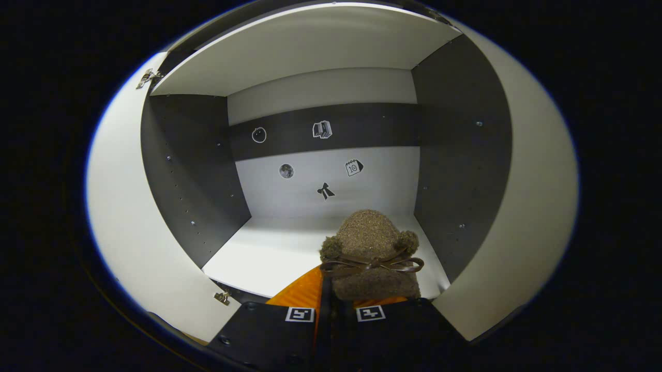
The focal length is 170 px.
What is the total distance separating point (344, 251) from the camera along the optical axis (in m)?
0.121

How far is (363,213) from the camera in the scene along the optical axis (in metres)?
0.173

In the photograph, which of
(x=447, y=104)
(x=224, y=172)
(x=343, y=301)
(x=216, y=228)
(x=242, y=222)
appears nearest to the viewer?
(x=343, y=301)

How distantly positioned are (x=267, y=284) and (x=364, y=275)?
244 millimetres

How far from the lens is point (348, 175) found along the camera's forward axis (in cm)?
41.2

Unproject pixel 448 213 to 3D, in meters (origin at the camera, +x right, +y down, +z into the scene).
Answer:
(0.198, 0.044, 0.229)

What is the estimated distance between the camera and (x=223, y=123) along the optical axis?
1.172 ft

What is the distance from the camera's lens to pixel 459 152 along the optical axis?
0.185m

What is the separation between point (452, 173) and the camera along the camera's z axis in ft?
0.694

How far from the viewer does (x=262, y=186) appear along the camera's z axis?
1.488ft

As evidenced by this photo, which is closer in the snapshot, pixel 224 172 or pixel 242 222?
pixel 224 172

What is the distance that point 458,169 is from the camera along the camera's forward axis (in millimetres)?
193

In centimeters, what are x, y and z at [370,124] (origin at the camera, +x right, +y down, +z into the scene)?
(9.1, -17.6, 35.3)

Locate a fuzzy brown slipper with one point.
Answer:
[370,253]

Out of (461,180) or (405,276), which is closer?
(405,276)

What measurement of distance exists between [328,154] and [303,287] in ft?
1.147

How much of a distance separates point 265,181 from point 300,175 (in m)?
0.113

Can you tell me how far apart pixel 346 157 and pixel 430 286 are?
0.363 m
